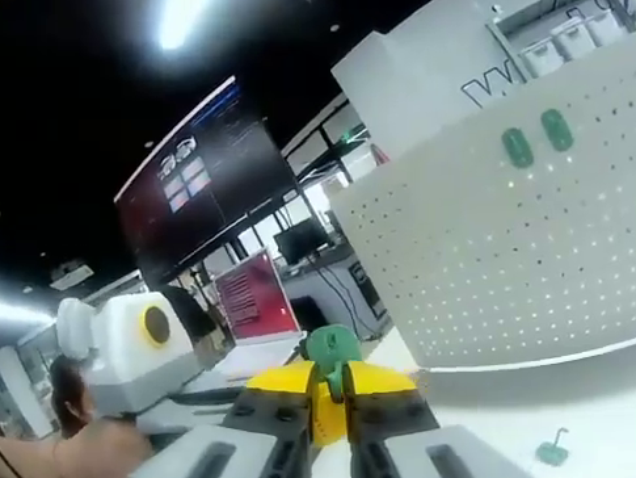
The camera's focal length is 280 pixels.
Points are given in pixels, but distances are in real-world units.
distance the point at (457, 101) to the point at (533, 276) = 2590mm
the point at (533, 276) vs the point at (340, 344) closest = the point at (340, 344)
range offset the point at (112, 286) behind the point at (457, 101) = 2520mm
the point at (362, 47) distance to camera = 2486mm
